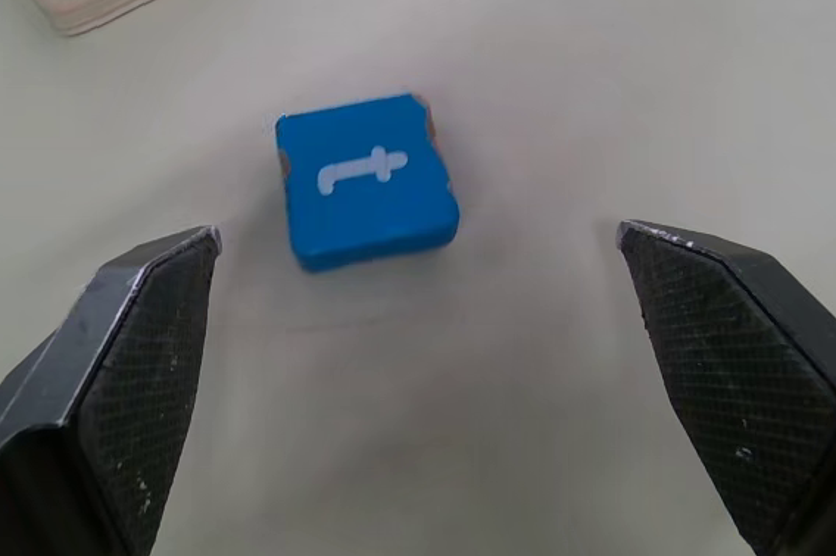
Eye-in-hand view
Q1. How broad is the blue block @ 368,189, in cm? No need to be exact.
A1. 3

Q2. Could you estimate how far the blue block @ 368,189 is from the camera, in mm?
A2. 107

